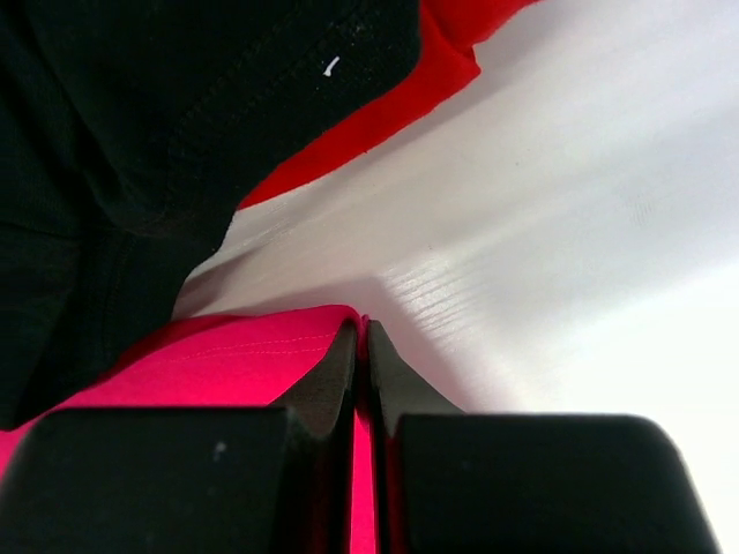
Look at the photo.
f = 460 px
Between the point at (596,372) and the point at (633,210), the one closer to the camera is the point at (633,210).
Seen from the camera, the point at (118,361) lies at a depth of 6.8 inches.
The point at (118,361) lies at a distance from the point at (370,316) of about 3.9 inches.
